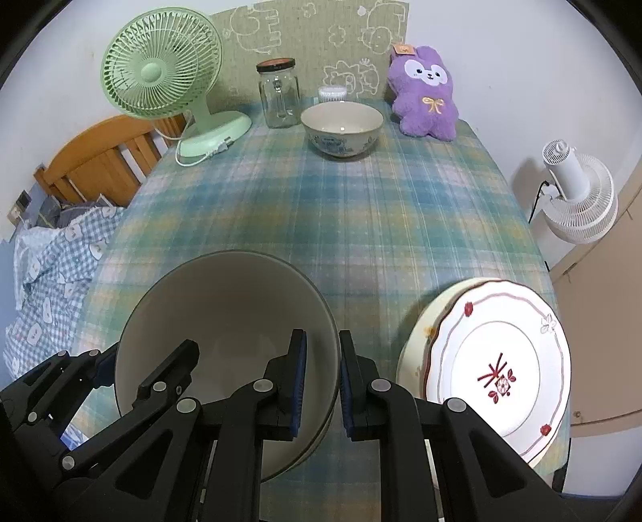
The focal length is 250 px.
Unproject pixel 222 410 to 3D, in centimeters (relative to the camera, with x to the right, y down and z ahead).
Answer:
(-3.2, 4.4, 6.7)

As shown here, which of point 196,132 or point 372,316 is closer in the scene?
point 372,316

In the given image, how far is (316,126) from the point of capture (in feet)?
1.13

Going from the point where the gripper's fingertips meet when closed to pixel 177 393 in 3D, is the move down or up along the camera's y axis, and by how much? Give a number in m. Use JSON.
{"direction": "down", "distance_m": 0.018}

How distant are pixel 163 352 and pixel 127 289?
0.23 m

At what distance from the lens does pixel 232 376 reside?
14.0 cm

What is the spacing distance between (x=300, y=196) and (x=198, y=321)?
235mm

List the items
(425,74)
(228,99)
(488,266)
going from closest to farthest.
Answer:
1. (488,266)
2. (425,74)
3. (228,99)

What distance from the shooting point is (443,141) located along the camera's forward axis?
394 mm

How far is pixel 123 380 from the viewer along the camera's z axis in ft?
0.31

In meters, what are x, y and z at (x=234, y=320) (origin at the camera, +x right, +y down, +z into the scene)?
(-0.052, 0.028, 0.143)

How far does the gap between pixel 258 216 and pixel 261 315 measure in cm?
20.7

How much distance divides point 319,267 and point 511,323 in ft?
0.71

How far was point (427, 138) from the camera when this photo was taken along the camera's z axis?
1.305 feet

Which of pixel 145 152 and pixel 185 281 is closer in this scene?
pixel 185 281

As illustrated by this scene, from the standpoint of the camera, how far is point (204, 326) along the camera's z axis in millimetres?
142

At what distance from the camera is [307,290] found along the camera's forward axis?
114 millimetres

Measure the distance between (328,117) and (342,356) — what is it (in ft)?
1.27

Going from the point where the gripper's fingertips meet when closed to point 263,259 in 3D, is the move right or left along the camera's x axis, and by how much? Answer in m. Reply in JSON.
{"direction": "left", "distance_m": 0.030}

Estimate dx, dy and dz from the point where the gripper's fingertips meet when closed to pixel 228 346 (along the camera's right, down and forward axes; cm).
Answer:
(-5.8, 0.9, 1.5)

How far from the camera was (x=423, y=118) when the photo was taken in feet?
1.19

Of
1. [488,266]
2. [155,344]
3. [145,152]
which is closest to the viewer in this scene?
[155,344]

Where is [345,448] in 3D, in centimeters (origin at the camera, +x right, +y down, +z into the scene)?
(2.3, 15.5, 18.0)

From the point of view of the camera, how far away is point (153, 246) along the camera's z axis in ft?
0.99

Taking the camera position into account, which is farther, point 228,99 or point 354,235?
point 228,99

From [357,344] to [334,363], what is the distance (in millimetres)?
138

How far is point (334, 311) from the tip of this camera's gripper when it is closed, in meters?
0.12
